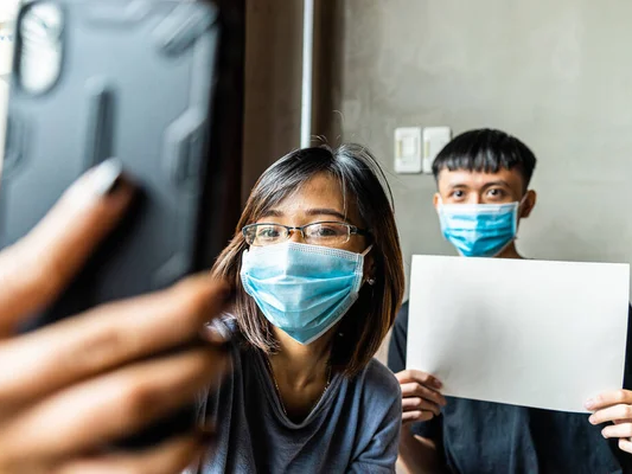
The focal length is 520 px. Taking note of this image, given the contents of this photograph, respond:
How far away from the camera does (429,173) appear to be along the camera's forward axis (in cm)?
135

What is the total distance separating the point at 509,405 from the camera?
944 mm

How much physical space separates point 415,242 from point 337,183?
2.27 feet

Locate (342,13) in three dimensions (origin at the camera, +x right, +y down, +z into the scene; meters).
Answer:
(0.07, -0.61, 1.41)

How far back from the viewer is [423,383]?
0.86 metres

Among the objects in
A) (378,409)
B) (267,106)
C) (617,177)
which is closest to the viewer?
(378,409)

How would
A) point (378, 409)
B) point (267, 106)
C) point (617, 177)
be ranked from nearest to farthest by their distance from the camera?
point (378, 409) < point (267, 106) < point (617, 177)

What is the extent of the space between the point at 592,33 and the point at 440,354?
0.90 m

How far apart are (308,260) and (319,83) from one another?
832 millimetres

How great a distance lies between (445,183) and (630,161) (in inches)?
20.2

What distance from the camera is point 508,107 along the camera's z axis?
1298 mm

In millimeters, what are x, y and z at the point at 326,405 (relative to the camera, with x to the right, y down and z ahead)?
(15, 239, 734)

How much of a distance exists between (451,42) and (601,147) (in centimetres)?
46

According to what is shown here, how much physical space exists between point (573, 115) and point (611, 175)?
0.57 feet

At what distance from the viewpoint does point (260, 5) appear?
0.58m

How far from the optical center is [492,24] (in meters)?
1.30

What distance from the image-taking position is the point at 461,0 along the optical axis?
133 centimetres

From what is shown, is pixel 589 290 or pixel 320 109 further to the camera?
pixel 320 109

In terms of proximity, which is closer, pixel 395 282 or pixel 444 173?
pixel 395 282

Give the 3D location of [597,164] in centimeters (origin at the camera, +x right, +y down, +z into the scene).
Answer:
(68, -18, 125)

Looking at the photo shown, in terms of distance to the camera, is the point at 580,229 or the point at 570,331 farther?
the point at 580,229

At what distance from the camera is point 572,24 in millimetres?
1253

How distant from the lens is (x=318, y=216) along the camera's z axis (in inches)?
27.8
